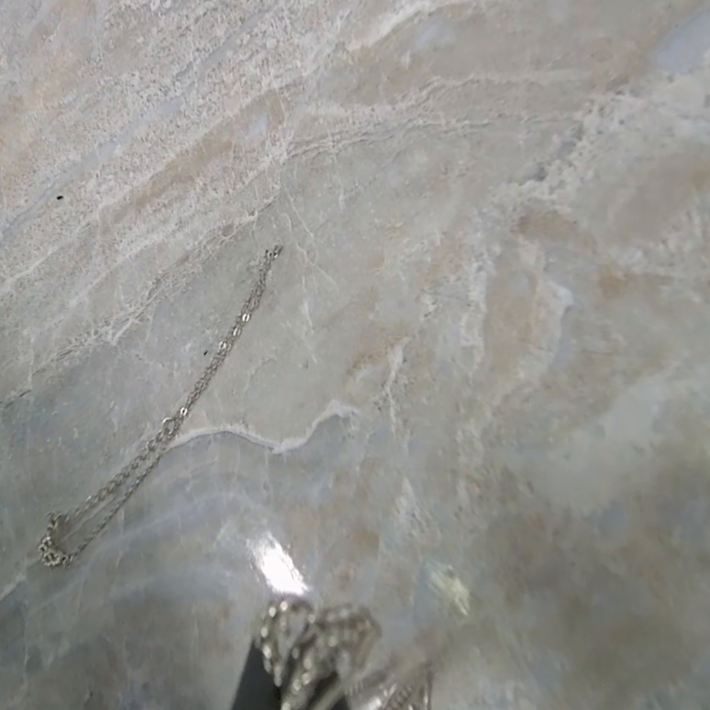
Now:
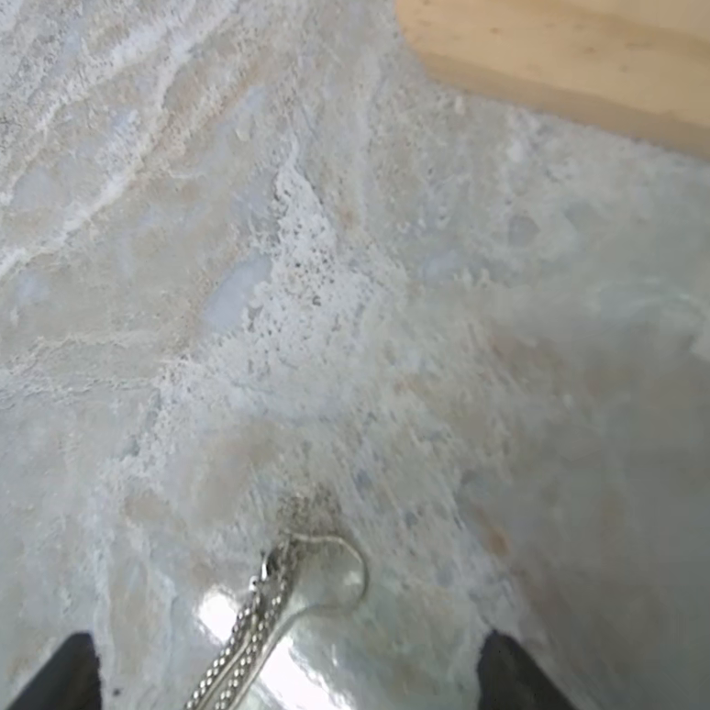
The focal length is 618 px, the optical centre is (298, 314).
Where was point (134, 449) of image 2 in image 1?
[539, 175]
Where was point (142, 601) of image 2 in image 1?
[527, 308]
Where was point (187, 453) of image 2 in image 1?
[606, 180]
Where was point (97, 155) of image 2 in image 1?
out of view
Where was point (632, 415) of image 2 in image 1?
out of view
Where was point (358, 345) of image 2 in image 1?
out of view
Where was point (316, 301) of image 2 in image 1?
out of view
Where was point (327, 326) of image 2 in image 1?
out of view
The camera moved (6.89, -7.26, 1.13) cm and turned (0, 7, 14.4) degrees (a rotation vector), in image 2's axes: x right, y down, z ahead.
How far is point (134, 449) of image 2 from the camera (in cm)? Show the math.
Same point in image 1: (539, 175)
Lens distortion: small, but non-square pixels can throw off triangulation
Depth ≈ 14.5 cm
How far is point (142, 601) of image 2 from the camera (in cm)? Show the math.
Same point in image 1: (527, 308)
Lens distortion: small, but non-square pixels can throw off triangulation
Depth ≈ 13.9 cm
